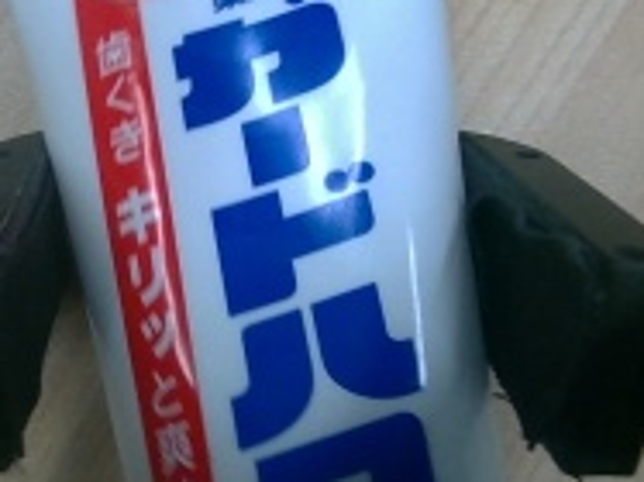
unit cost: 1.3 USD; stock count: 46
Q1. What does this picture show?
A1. It shows a close-up of a white tube with blue and red Japanese labelling between two dark gripper fingers.

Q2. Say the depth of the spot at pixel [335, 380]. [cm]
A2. 7.9 centimetres

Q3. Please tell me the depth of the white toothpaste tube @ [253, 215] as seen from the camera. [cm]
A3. 7.8 centimetres

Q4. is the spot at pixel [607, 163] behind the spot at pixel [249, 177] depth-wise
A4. Yes

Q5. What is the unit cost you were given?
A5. 1.3 USD

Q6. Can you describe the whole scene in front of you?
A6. A white tube with large blue Japanese lettering and a red stripe with white text fills the middle of the view. Dark gripper fingers are on its left and right sides. Behind it is a light, wood-like surface.

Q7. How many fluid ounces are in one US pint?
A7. There are 16 US fluid ounces in one US pint.

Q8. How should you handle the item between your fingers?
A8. Hold it gently but securely, since squeezing too hard could push out its contents.

